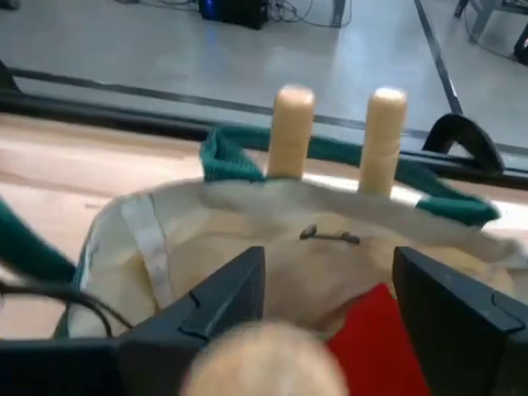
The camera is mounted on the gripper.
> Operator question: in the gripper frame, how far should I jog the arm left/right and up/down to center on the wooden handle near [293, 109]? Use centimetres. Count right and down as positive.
[-1.4, -3.9]
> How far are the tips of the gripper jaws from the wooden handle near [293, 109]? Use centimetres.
6.5
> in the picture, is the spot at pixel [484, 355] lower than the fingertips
yes
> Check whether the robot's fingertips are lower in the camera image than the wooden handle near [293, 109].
yes
